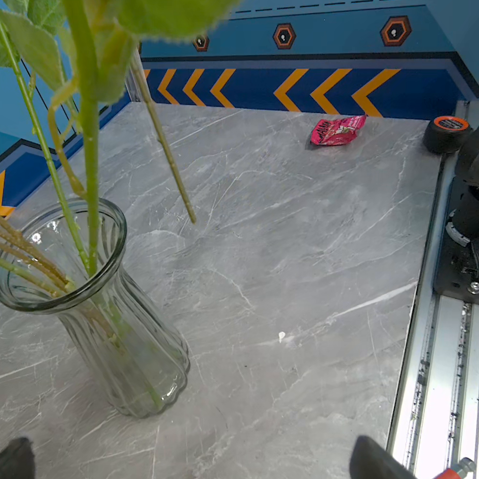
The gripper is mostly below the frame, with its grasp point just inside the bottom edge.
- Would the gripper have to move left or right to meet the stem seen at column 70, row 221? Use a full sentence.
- To line up with the stem seen at column 70, row 221, the gripper must shift left.
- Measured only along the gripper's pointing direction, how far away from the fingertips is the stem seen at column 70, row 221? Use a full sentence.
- In the gripper's forward direction, the gap from the tips to the stem seen at column 70, row 221 measures 18.7 cm.
